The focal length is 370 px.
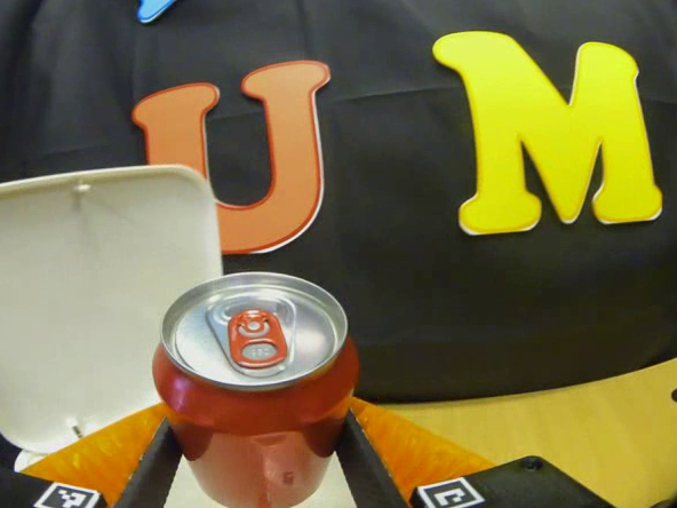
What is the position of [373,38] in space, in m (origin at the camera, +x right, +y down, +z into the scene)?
(0.062, -0.319, 0.405)

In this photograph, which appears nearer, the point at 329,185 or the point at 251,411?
the point at 251,411

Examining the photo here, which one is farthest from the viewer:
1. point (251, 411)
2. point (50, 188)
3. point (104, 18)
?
point (104, 18)

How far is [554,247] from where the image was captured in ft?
1.379

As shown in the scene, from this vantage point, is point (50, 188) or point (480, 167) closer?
point (50, 188)

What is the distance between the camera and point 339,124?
1.427ft

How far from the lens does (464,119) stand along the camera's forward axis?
408 millimetres

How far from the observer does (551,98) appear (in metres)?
0.379

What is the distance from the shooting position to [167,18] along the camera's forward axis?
435 millimetres

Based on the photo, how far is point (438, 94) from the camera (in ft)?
1.333

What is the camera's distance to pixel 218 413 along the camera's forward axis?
7.7 centimetres

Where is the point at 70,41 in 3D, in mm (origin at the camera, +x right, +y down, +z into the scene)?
(-471, -463, 431)

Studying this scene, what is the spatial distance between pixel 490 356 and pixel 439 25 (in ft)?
1.681

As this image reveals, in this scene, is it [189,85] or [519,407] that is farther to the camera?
[519,407]

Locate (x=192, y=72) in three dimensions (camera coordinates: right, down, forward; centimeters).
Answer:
(-20.2, -30.8, 44.8)

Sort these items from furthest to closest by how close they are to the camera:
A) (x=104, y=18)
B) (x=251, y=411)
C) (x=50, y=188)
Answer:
(x=104, y=18)
(x=50, y=188)
(x=251, y=411)

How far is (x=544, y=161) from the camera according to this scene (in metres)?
0.399

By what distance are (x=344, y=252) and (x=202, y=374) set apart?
392mm

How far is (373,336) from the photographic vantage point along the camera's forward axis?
483mm

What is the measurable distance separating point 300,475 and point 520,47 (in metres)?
0.545

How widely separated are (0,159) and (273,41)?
1.756 feet

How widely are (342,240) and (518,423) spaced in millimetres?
437

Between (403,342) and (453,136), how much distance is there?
30.7cm
